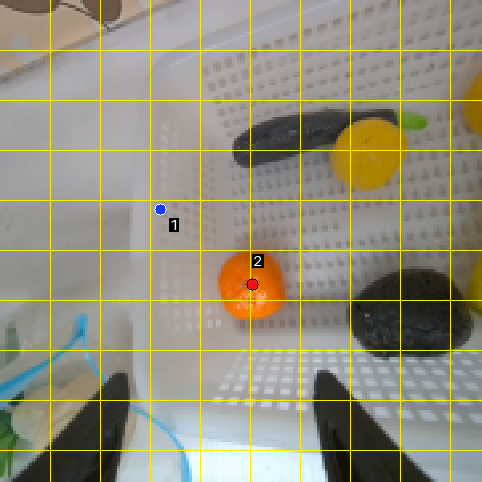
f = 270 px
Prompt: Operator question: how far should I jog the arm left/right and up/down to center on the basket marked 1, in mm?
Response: left by 45; up by 9

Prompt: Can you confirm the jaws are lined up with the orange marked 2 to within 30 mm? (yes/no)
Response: no

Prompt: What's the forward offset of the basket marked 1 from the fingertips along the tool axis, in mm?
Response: 134

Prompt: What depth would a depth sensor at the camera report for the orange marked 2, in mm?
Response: 221

